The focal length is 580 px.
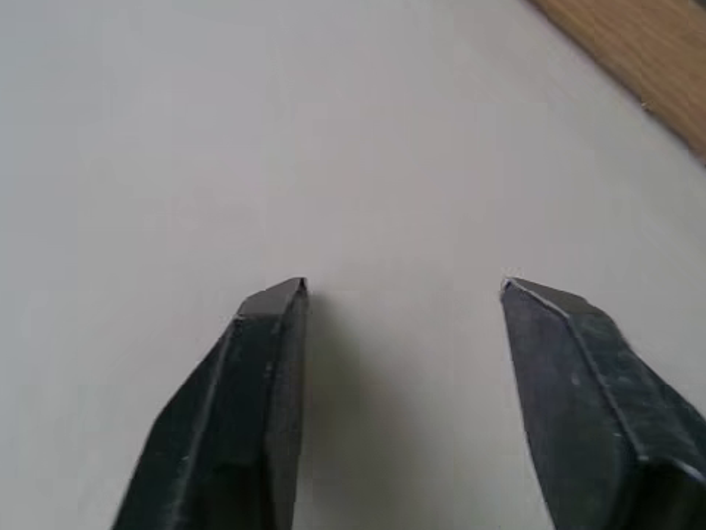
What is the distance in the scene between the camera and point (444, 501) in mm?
93

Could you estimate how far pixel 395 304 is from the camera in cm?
10.9

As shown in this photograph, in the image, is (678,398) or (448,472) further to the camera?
(448,472)

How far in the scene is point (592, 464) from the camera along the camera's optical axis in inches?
2.64

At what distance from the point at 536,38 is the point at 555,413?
115 millimetres

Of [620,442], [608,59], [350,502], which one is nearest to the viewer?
[620,442]

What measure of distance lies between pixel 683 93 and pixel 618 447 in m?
0.123

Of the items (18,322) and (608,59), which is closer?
(18,322)

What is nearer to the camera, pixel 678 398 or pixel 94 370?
pixel 678 398

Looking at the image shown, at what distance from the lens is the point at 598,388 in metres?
0.067

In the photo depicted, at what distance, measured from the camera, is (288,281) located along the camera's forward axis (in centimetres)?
10.2

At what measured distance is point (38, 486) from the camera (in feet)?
0.285

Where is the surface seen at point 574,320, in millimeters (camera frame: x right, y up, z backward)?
(29, -7, -77)

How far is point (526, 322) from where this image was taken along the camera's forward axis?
9.2 cm

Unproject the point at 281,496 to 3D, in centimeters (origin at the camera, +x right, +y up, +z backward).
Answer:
(-0.9, -2.8, -6.9)

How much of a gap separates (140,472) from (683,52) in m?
0.158

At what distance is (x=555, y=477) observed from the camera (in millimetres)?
76

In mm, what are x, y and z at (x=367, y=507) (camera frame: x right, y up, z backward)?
(2, -38, -89)

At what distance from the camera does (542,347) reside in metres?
0.084

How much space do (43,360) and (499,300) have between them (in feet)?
0.264

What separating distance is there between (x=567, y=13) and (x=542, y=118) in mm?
37

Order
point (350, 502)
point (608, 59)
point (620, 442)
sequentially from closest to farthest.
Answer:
point (620, 442), point (350, 502), point (608, 59)

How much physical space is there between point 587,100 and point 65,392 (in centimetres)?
13.8
